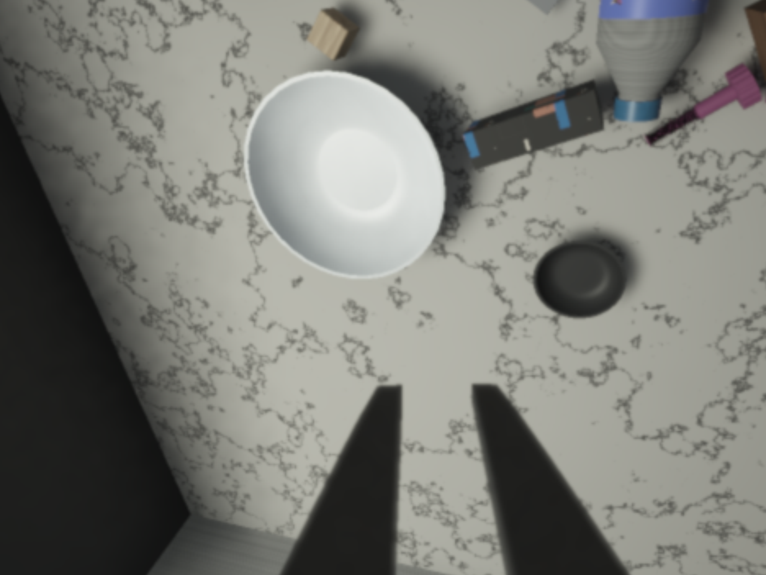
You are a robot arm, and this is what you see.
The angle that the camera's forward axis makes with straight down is 37°.
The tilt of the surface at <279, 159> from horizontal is 42°.
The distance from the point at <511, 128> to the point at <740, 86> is 149 millimeters.
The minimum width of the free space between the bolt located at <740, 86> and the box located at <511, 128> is 31 millimeters.
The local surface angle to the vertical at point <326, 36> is 90°.
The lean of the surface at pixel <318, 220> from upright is 54°.
